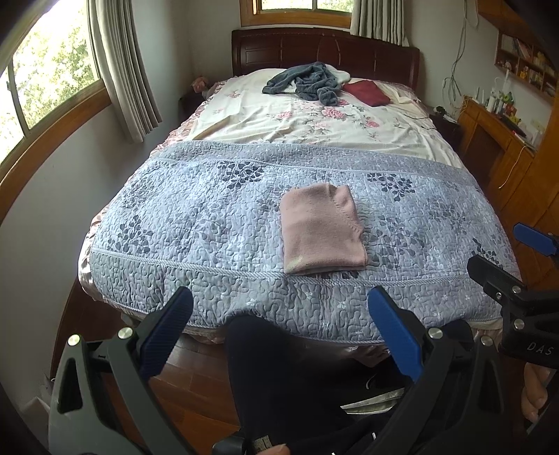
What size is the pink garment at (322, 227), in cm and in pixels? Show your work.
True size ≈ 22.1 cm
Endpoints: (281, 231), (361, 224)
Apparent size = √((361 - 281)² + (231 - 224)²) = 80 px
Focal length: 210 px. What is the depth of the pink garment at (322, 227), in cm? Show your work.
Depth = focal length × true size / apparent size = 210 × 22.1 / 80 = 58.0 cm
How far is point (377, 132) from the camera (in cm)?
103.0
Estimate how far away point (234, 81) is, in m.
1.484
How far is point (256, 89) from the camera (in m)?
1.356
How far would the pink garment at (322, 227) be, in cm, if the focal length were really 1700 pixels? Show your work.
Depth = focal length × true size / apparent size = 1700 × 22.1 / 80 = 469.6 cm
